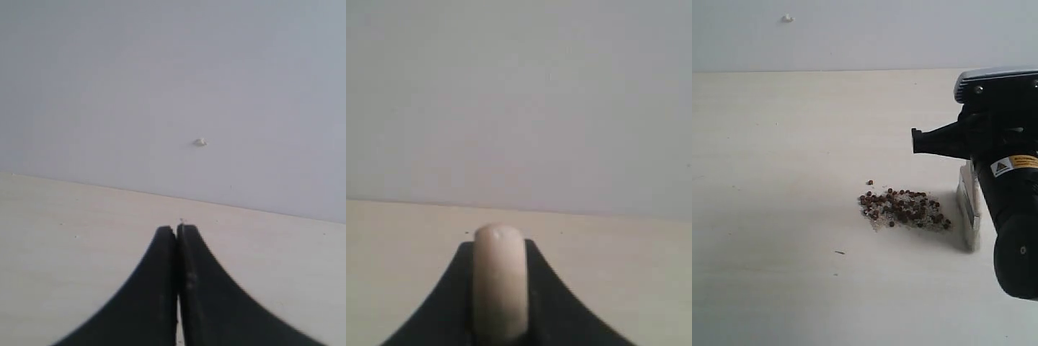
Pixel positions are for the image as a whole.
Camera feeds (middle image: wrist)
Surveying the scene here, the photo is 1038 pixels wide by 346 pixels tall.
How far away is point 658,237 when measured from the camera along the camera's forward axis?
512mm

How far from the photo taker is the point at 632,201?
1.796 feet

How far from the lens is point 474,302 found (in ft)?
0.306

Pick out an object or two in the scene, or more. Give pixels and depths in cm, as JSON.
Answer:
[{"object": "pale wooden handle", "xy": [501, 294], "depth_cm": 9.1}]

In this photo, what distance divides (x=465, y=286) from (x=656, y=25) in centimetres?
43.3

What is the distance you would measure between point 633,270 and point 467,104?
0.258 metres

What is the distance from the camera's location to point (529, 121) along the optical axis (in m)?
0.494

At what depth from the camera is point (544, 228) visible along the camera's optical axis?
0.506m

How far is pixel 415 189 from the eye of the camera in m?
0.525

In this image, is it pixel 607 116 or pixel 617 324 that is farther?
pixel 607 116

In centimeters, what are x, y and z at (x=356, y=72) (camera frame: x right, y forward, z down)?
(-18.6, 45.7, -11.5)

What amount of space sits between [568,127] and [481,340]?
0.425 m

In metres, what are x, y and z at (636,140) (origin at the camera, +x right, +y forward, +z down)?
(0.142, 0.511, -0.039)

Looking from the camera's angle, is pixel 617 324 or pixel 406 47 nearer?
pixel 617 324

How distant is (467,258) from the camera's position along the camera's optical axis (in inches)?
4.38

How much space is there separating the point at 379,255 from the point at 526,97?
0.786 ft

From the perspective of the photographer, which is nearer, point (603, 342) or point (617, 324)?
point (603, 342)

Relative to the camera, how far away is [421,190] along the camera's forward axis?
526 millimetres
